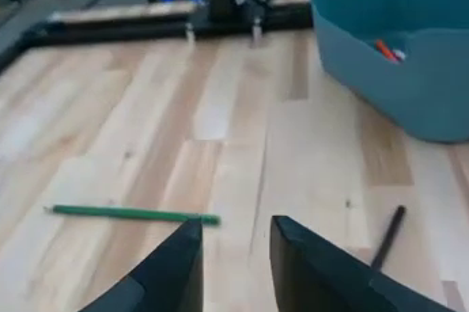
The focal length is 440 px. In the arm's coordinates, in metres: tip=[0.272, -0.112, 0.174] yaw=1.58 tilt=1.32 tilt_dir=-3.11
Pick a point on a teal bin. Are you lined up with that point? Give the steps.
Teal bin: at (461, 34)
Spot straight below the gripper: below the picture
Gap right in the picture ≈ 0.190 m
Gap up in the picture ≈ 0.250 m
Picture right, in the arm's axes = (cos(yaw), sin(yaw)) = (cos(1.58), sin(1.58)) = (-0.009, 1.000)
Picture up, in the arm's axes = (-sin(yaw), cos(yaw)) = (-1.000, -0.009)
Move = gap right * picture right + gap up * picture up = 0.190 * (-0.009, 1.000) + 0.250 * (-1.000, -0.009) = (-0.252, 0.188) m
Target = tip + move = (0.272, -0.112) + (-0.252, 0.188) = (0.020, 0.076) m
Distance to move = sqrt((-0.252)^2 + 0.188^2) = 0.314 m
Lined up (within 0.02 m)? 0.314 >= 0.02, so no
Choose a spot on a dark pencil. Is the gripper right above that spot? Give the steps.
Dark pencil: at (386, 238)
Spot straight below the gripper: below the picture
Gap right in the picture ≈ 0.124 m
Gap up in the picture ≈ 0.167 m
Picture right, in the arm's axes = (cos(yaw), sin(yaw)) = (cos(1.58), sin(1.58)) = (-0.009, 1.000)
Picture up, in the arm's axes = (-sin(yaw), cos(yaw)) = (-1.000, -0.009)
Move = gap right * picture right + gap up * picture up = 0.124 * (-0.009, 1.000) + 0.167 * (-1.000, -0.009) = (-0.168, 0.122) m
Target = tip + move = (0.272, -0.112) + (-0.168, 0.122) = (0.104, 0.010) m
Distance to move = sqrt((-0.168)^2 + 0.122^2) = 0.208 m
Lined up (within 0.02 m)? 0.208 >= 0.02, so no
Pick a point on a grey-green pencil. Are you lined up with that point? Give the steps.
Grey-green pencil: at (135, 216)
Spot straight below the gripper: below the picture
Gap right in the picture ≈ -0.083 m
Gap up in the picture ≈ 0.224 m
Picture right, in the arm's axes = (cos(yaw), sin(yaw)) = (cos(1.58), sin(1.58)) = (-0.009, 1.000)
Picture up, in the arm's axes = (-sin(yaw), cos(yaw)) = (-1.000, -0.009)
Move = gap right * picture right + gap up * picture up = -0.083 * (-0.009, 1.000) + 0.224 * (-1.000, -0.009) = (-0.223, -0.085) m
Target = tip + move = (0.272, -0.112) + (-0.223, -0.085) = (0.049, -0.197) m
Distance to move = sqrt((-0.223)^2 + (-0.085)^2) = 0.239 m
Lined up (within 0.02 m)? 0.239 >= 0.02, so no
